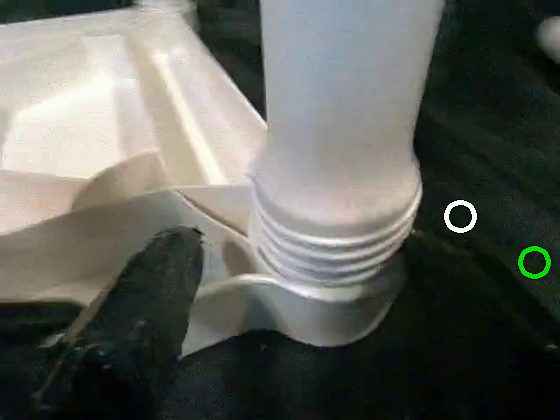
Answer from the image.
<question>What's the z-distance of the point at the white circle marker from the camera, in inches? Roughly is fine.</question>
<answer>approximately 8 inches</answer>
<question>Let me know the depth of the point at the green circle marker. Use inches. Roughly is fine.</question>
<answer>approximately 7 inches</answer>
